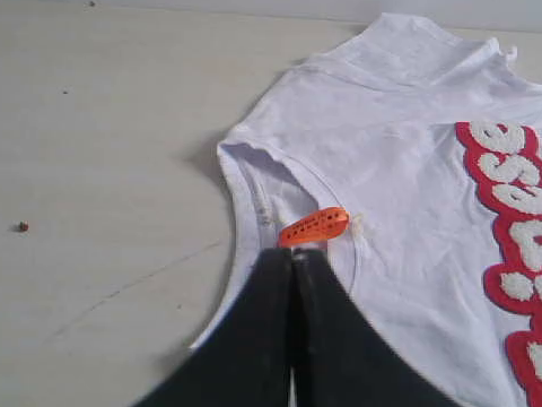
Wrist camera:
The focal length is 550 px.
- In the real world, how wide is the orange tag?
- Roughly 1.8cm
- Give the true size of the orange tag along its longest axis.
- Roughly 4.9cm
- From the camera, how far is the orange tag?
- Roughly 35.5cm
